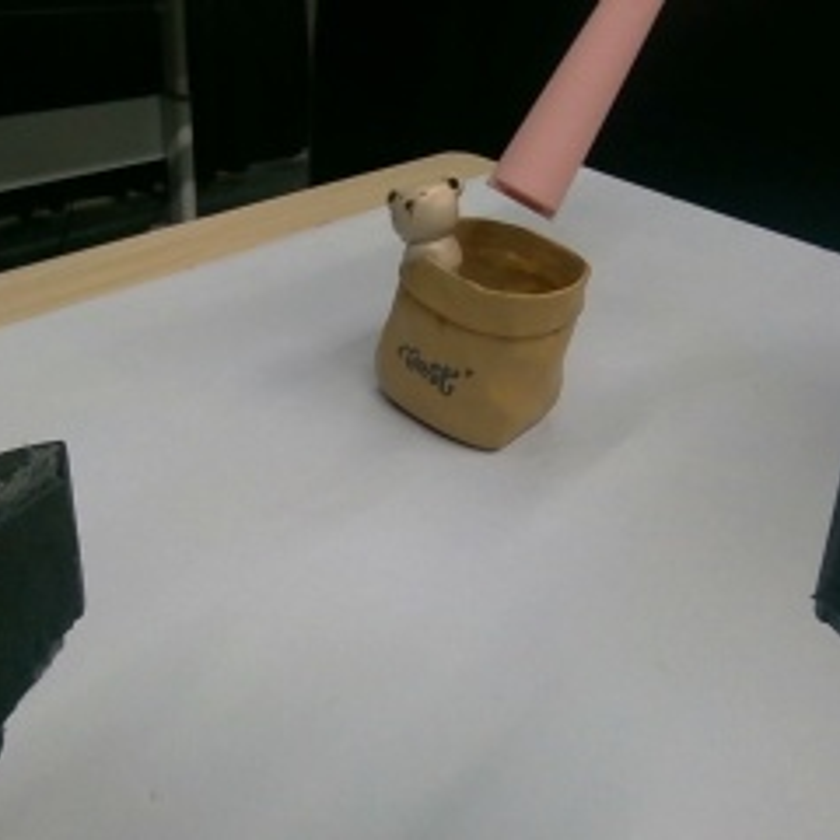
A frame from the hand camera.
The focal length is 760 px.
1. width of the tan bear-topped cup?
7.4 cm.
2. How far away from the viewer does the tan bear-topped cup sit?
30.7 cm.
3. Give me the depth of the pink handle.
27.0 cm.
